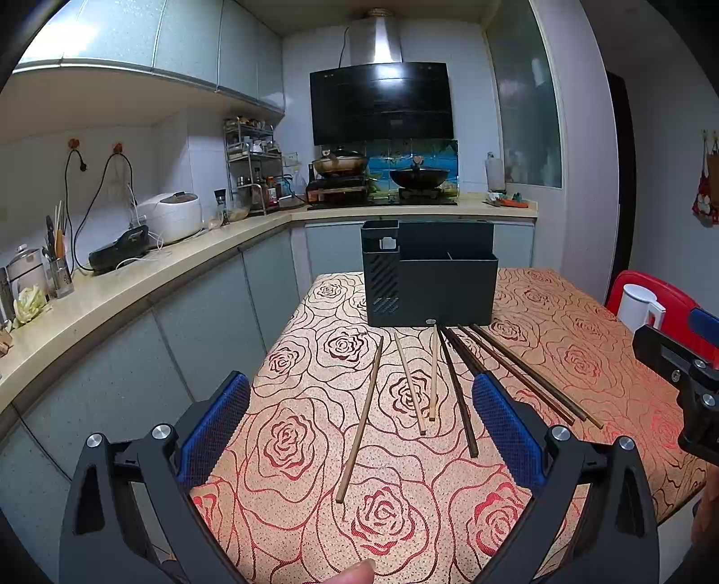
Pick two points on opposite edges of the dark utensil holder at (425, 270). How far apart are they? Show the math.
True size: about 16.2 cm
Edges: (429, 221), (430, 323)
Size in pixels = sqrt((430 - 429)^2 + (323 - 221)^2) = 102 px
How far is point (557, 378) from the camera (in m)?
0.283
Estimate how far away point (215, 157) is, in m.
1.178
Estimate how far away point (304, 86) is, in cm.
143.8
